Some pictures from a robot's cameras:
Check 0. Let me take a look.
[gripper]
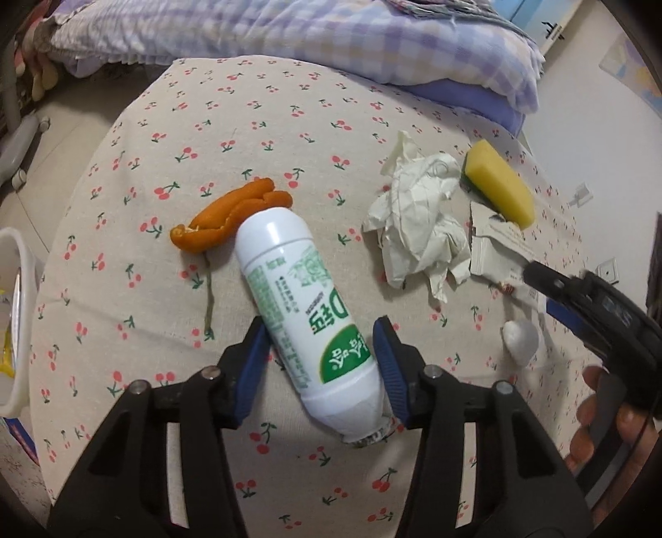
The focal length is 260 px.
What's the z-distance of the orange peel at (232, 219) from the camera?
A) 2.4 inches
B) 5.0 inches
B
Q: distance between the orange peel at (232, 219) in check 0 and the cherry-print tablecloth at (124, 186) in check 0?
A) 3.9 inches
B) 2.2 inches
A
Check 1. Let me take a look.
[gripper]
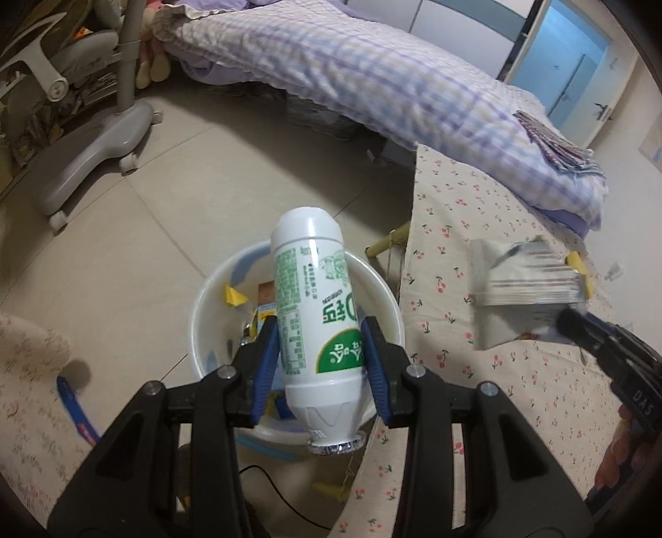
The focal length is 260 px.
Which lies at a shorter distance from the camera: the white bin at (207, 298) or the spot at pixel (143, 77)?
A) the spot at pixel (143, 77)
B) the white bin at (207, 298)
B
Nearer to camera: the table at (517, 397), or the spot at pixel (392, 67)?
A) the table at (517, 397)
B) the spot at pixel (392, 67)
A
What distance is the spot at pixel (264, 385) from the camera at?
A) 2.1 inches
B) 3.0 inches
B
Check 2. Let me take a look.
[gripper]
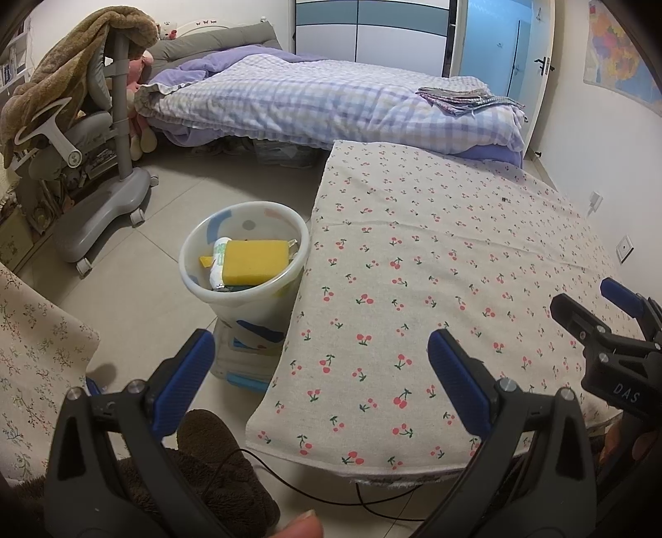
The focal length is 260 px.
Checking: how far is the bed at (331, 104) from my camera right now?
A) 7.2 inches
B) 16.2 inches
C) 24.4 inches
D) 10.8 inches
C
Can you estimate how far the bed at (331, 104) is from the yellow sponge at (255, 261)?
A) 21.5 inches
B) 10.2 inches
A
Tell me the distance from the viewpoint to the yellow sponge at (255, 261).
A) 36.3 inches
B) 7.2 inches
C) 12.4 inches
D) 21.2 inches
C
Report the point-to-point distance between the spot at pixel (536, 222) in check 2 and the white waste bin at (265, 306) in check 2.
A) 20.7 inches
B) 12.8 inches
A
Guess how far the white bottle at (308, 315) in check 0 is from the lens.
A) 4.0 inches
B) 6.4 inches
A
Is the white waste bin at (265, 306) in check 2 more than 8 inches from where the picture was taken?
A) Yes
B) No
A
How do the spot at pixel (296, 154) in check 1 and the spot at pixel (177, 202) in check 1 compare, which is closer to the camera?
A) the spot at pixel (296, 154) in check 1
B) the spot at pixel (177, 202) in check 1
B
